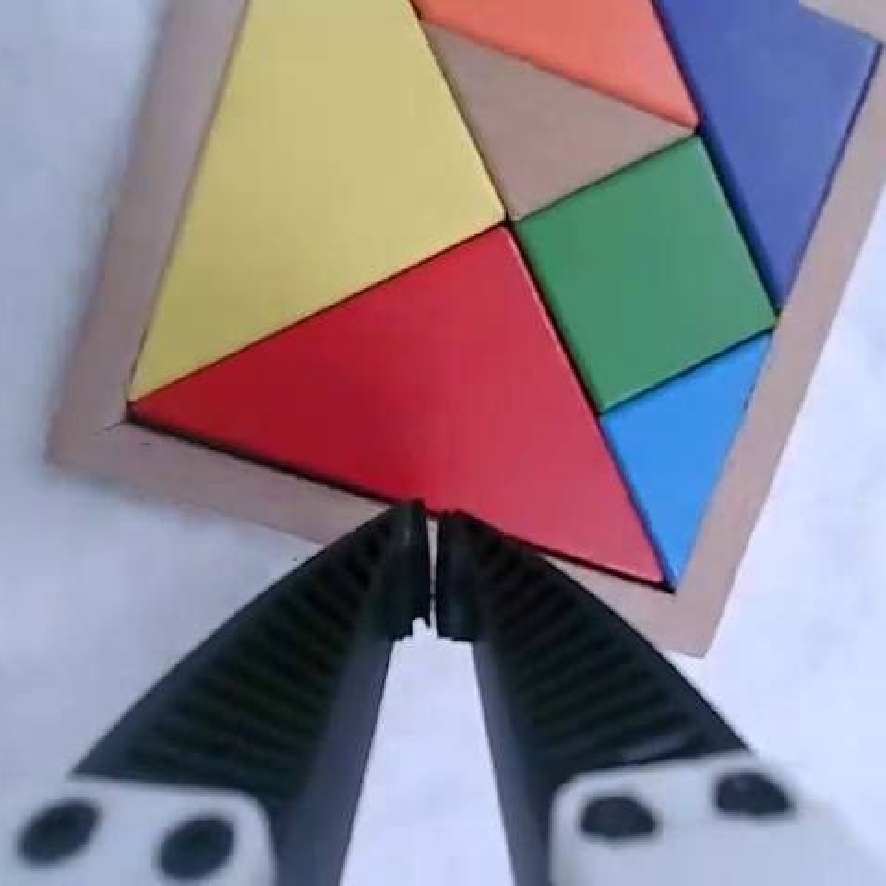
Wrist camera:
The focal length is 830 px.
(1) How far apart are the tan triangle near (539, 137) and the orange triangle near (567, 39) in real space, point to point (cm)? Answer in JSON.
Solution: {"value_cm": 1.7}
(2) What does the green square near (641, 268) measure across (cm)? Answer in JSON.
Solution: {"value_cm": 3.7}
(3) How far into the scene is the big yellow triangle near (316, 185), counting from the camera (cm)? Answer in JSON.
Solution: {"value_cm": 14.5}
